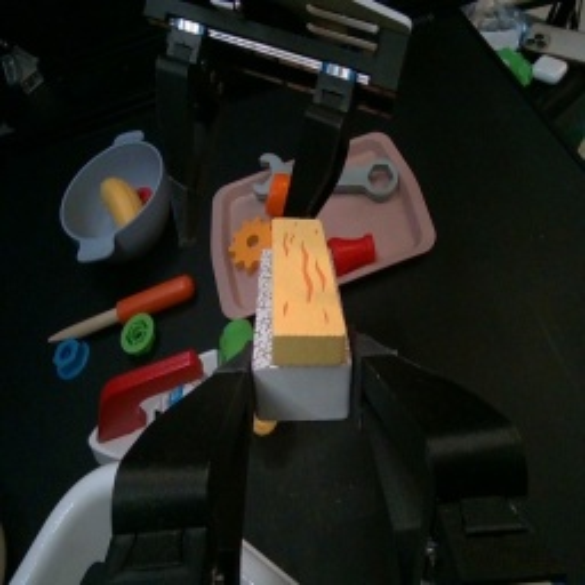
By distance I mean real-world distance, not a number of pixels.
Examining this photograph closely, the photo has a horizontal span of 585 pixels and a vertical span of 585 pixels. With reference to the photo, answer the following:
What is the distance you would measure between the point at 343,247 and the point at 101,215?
1.042 ft

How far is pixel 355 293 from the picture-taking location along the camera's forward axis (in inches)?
14.76

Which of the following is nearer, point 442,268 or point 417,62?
point 442,268

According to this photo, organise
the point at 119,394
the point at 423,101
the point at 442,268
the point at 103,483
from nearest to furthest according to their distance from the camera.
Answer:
the point at 103,483 < the point at 119,394 < the point at 442,268 < the point at 423,101

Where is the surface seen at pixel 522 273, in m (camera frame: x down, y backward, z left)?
(-0.016, -0.351, -0.226)

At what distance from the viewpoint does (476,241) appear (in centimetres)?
37.8

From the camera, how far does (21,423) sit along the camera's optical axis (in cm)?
37.4

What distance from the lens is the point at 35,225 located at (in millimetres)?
526

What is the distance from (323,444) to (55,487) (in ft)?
0.838

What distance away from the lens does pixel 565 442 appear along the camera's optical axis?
277mm

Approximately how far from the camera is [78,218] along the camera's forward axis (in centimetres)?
43.7

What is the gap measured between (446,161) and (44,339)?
0.512 m

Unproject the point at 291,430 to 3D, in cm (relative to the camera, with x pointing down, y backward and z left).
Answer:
(8.9, -31.2, 0.2)

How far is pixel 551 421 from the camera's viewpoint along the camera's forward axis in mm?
285

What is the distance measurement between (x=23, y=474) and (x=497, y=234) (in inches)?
20.22

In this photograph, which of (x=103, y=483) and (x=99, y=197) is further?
(x=99, y=197)

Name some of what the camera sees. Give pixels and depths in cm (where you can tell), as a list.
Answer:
- tray [346, 218]: 43.0 cm
- egg sushi [305, 321]
- carrot [129, 307]: 39.1 cm

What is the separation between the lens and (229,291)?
0.389 meters
